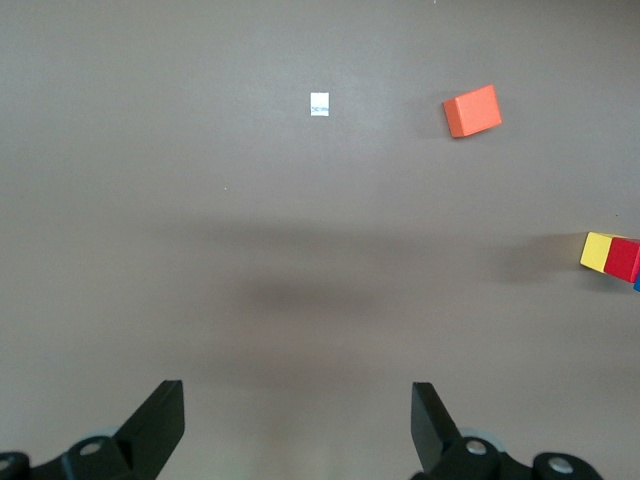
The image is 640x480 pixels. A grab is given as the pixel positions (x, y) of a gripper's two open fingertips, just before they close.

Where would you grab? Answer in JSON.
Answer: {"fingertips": [[462, 78], [469, 149]]}

